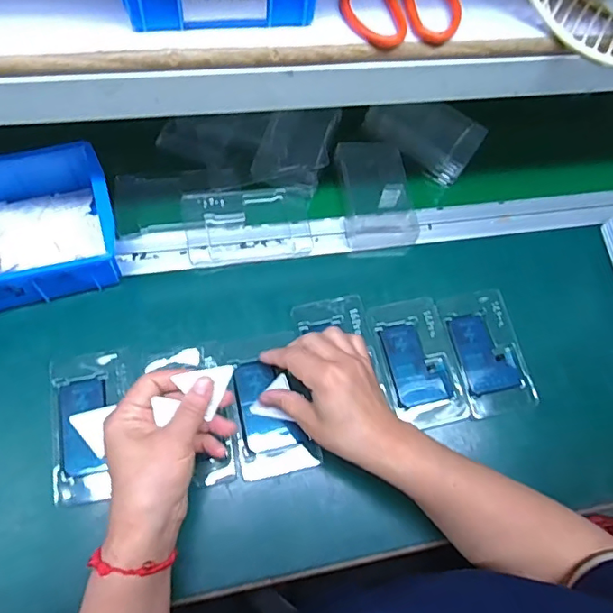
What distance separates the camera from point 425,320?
0.523 metres

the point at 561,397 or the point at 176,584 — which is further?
the point at 561,397

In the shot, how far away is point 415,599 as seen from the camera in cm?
34.0

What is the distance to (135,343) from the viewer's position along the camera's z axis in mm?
487

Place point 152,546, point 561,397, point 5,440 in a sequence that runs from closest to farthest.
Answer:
point 152,546, point 5,440, point 561,397

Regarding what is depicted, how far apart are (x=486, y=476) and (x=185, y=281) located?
1.095 feet

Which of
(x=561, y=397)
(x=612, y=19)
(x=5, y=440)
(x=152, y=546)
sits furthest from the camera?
(x=561, y=397)

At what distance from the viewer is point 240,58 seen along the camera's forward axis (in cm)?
34.2

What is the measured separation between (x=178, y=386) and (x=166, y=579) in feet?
0.451

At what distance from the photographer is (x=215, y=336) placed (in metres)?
0.495

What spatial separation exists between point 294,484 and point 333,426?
0.279 ft

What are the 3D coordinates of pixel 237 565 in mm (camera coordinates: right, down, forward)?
(-58, 219, 429)

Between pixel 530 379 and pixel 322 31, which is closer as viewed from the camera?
pixel 322 31

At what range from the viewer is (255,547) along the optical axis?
436 millimetres

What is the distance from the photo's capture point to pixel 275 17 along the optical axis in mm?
340

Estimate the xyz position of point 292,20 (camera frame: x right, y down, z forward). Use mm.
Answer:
(-9, -193, 344)

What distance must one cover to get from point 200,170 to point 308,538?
0.382 meters

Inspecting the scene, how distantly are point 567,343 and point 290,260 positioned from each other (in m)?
0.312

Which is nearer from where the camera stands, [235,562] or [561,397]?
[235,562]

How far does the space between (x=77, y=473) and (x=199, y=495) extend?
105 mm

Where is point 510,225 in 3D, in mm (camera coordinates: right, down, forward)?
(238, -94, 589)

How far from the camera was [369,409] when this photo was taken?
1.357 feet

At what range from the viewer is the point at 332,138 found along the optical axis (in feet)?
1.912
